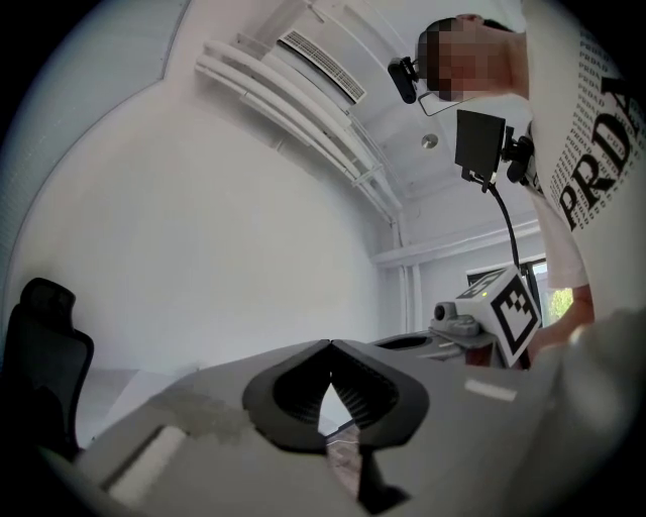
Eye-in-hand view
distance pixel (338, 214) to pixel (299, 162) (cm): 74
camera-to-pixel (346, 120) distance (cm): 113
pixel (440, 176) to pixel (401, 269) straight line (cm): 162
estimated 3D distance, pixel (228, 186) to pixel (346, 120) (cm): 120
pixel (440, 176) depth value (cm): 187
